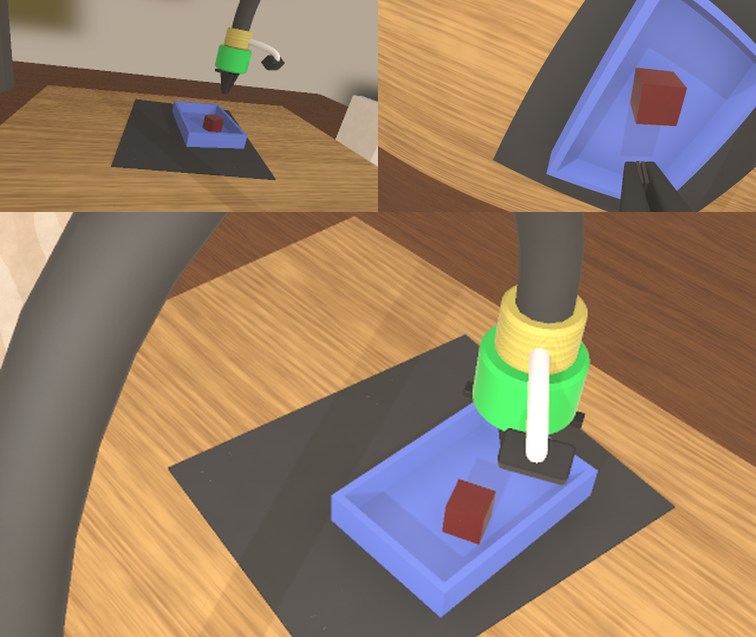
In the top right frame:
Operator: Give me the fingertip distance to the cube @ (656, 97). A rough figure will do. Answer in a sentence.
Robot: Right now, the cube @ (656, 97) is 6 cm from the gripper tips.
